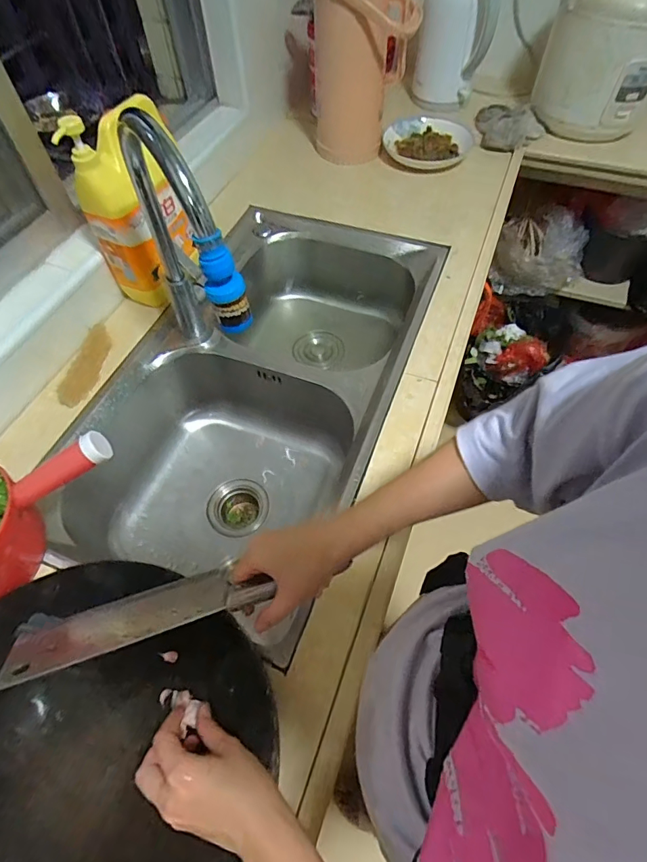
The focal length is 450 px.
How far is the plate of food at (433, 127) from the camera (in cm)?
103.3
